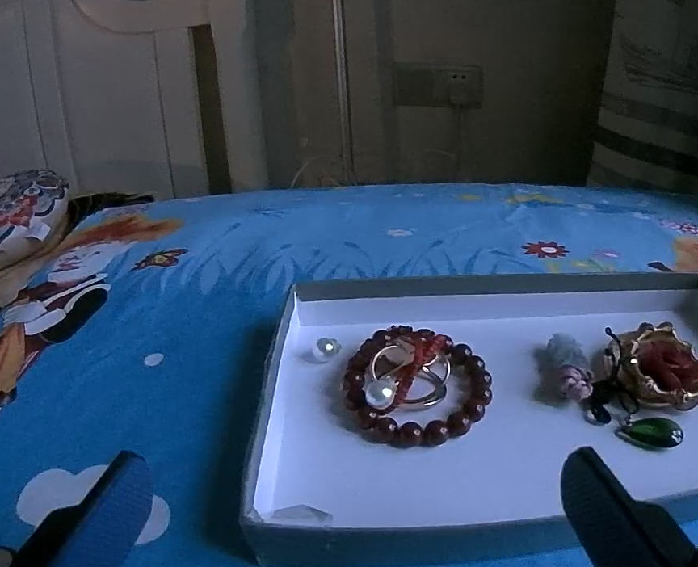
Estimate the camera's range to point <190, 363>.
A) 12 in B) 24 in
A)

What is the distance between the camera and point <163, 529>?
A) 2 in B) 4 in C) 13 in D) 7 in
D)

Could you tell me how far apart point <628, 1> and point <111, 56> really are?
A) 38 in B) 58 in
A)

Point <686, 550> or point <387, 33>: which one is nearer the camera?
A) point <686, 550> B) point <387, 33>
A)

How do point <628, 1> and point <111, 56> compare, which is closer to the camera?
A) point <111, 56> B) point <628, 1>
B)

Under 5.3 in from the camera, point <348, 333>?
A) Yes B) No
B)

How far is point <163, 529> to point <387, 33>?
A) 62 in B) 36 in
B)

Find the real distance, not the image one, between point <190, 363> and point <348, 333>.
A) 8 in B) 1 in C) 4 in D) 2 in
C)

